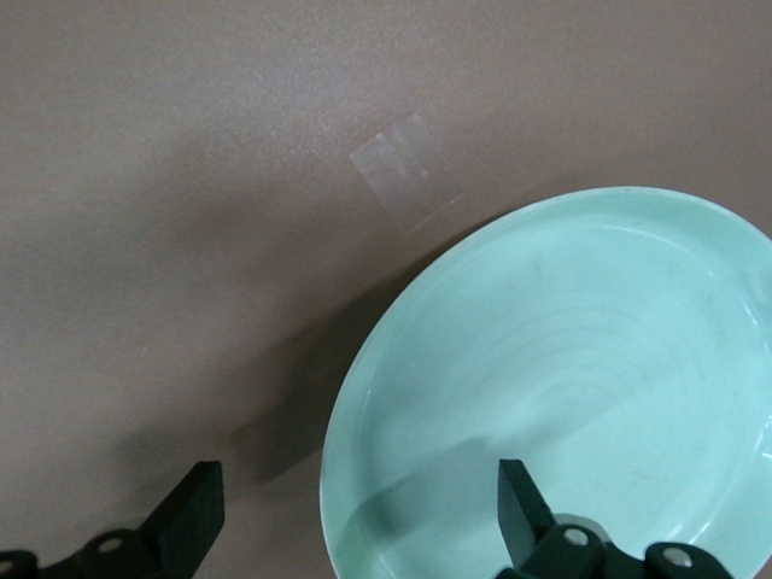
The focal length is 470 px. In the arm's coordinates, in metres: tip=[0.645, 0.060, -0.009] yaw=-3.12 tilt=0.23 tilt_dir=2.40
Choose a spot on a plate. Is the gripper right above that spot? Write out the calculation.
Plate: at (585, 340)
Where the gripper would land: (360, 471)
Error right in the picture: about 0.082 m
Error up in the picture: about 0.042 m
Picture right, in the arm's axes = (cos(yaw), sin(yaw)) = (cos(-3.12), sin(-3.12)) = (-1.000, -0.022)
Picture up, in the arm's axes = (-sin(yaw), cos(yaw)) = (0.022, -1.000)
Move = error right * picture right + error up * picture up = 0.082 * (-1.000, -0.022) + 0.042 * (0.022, -1.000) = (-0.081, -0.044) m
Goal = tip + move = (0.645, 0.060) + (-0.081, -0.044) = (0.564, 0.016) m
Length of the move = sqrt((-0.081)^2 + (-0.044)^2) = 0.092 m
Lined up (within 0.02 m)? 0.092 >= 0.02, so no
